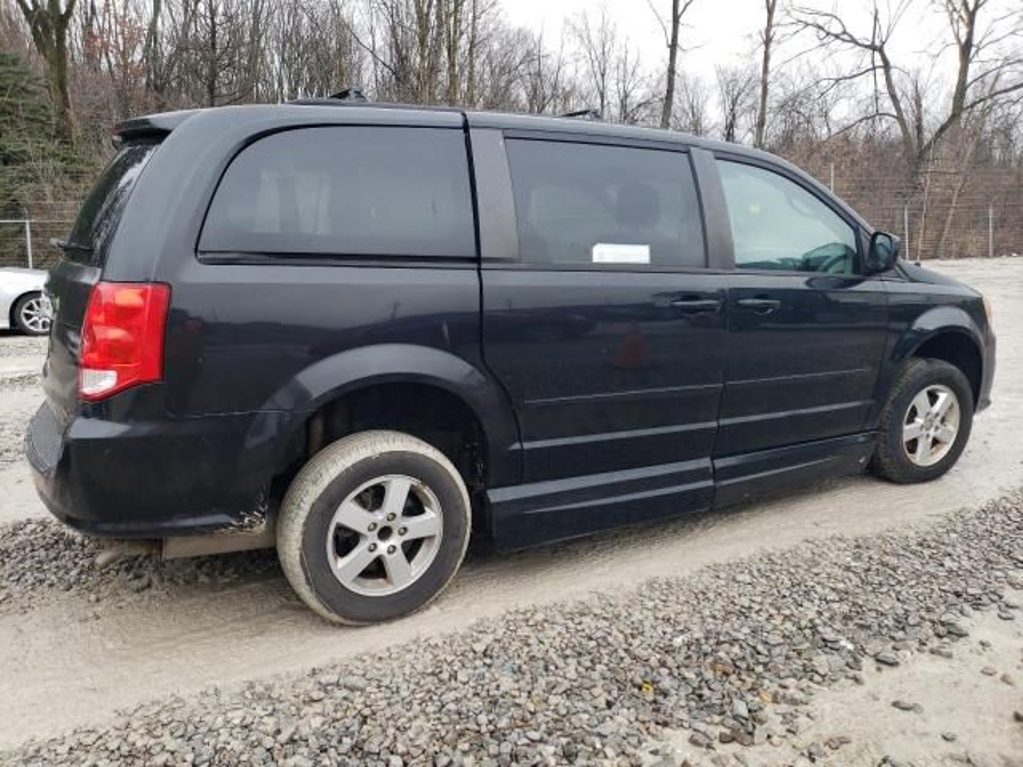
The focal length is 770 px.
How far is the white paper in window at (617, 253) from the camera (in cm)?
328.1
